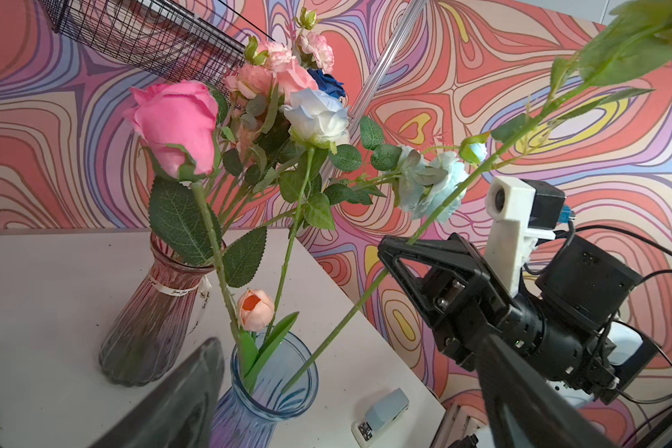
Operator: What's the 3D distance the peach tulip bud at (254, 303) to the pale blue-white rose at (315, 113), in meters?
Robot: 0.179 meters
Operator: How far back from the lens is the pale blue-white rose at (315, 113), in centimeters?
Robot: 30.3 centimeters
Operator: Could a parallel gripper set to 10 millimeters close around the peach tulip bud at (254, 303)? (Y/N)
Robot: N
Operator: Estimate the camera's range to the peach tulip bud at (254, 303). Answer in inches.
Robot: 9.7 inches
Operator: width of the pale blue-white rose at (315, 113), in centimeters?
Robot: 6.5 centimeters
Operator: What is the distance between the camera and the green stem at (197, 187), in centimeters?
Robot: 19.8 centimeters
